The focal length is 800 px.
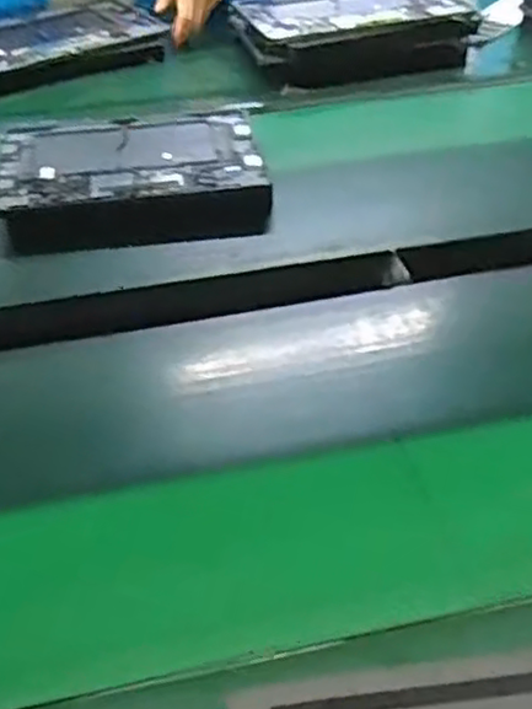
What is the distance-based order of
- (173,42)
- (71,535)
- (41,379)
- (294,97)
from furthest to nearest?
(173,42) > (294,97) > (41,379) > (71,535)

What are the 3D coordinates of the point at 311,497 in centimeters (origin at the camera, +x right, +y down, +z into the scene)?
(2.9, 9.1, 50.8)

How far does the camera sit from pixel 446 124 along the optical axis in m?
0.998

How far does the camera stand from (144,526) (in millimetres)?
476

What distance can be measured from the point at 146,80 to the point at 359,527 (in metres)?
0.748

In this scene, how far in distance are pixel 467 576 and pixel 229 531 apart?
0.150 meters

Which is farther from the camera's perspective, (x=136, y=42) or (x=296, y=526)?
(x=136, y=42)

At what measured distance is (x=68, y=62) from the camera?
3.299 feet

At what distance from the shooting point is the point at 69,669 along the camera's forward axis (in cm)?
43.5

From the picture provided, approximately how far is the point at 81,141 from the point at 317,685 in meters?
0.625

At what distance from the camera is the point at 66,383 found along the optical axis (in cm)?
70.0

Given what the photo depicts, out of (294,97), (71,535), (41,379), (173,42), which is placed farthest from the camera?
(173,42)

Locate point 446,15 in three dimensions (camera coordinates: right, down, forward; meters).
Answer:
(0.207, -0.389, 0.977)

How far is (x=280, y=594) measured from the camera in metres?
0.488

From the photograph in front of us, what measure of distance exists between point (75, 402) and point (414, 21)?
0.591 meters

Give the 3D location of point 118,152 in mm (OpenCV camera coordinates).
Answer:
(-148, -199, 810)

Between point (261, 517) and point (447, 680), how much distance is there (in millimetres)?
159

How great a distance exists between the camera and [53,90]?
99.7 cm

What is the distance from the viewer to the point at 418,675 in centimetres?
38.3

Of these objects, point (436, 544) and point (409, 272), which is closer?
point (436, 544)

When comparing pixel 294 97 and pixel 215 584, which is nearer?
pixel 215 584

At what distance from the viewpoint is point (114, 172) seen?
77.7 cm

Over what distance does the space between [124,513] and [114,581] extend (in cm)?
4.2
